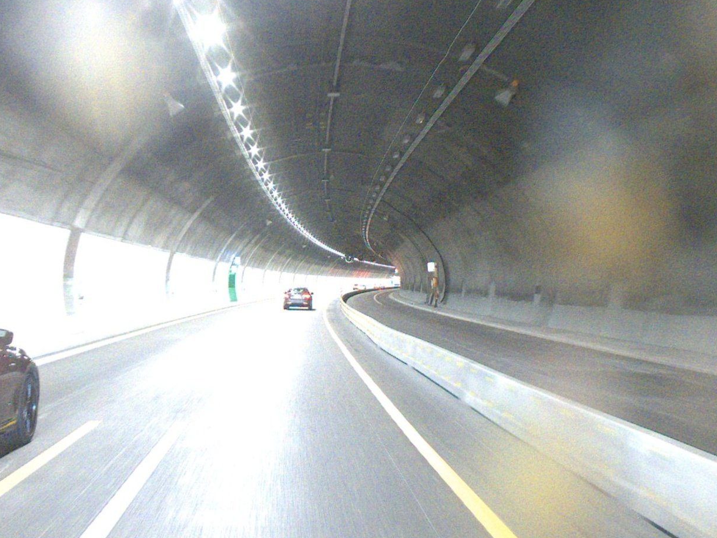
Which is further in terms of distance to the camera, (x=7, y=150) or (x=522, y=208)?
(x=522, y=208)

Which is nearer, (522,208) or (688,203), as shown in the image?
(688,203)

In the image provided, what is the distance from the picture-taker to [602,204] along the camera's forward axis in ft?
97.3

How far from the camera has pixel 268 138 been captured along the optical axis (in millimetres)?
41685

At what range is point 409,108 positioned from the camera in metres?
35.1

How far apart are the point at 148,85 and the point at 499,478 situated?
61.7ft

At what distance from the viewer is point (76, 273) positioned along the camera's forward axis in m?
29.5

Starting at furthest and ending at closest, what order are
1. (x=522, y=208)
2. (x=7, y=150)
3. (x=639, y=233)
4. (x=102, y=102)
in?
(x=522, y=208)
(x=639, y=233)
(x=102, y=102)
(x=7, y=150)

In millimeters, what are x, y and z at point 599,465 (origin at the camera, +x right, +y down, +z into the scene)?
(1888, 1474, 7584)

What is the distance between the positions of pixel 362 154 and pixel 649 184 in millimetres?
25830

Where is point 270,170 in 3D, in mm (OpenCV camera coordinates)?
(-4859, -5162, 51994)

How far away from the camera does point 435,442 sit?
9.50 meters

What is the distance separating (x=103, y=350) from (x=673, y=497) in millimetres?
17806

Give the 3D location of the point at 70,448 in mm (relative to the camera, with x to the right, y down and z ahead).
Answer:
(-2707, 1607, 8758)

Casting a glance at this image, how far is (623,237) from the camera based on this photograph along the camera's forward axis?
1137 inches

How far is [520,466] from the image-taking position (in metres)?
8.39

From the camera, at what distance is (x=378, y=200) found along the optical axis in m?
67.5

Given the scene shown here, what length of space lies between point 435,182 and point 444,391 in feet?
114

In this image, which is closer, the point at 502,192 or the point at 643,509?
the point at 643,509

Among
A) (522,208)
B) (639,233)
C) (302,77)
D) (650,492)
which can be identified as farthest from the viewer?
(522,208)

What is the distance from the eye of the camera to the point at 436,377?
1572 centimetres

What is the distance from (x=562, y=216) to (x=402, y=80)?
24.9 ft

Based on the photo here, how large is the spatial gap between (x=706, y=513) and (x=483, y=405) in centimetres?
605
